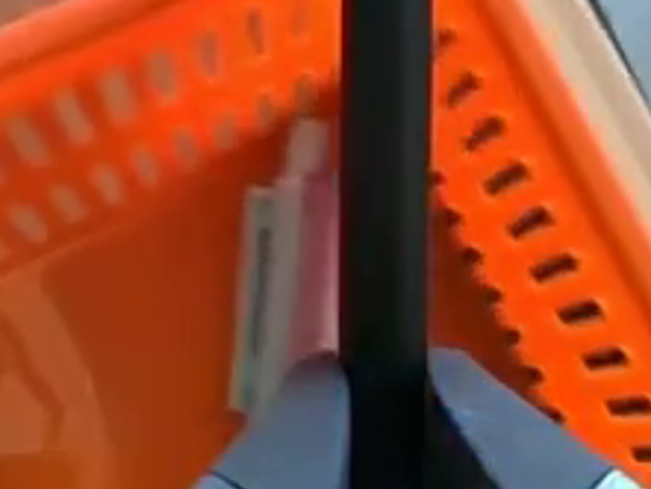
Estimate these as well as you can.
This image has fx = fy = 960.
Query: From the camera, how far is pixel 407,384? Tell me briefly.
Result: Looks like 0.100 m.
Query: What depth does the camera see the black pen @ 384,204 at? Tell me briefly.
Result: 0.100 m from the camera.
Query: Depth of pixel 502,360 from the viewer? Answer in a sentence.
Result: It's about 0.151 m away.
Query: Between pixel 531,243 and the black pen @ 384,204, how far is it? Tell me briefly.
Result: ~0.037 m
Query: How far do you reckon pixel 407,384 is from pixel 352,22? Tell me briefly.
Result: 0.038 m or so.
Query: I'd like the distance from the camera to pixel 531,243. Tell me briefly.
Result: Roughly 0.130 m from the viewpoint.
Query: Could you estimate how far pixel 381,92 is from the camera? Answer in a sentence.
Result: Its depth is about 0.100 m.
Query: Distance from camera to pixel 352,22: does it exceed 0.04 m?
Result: yes
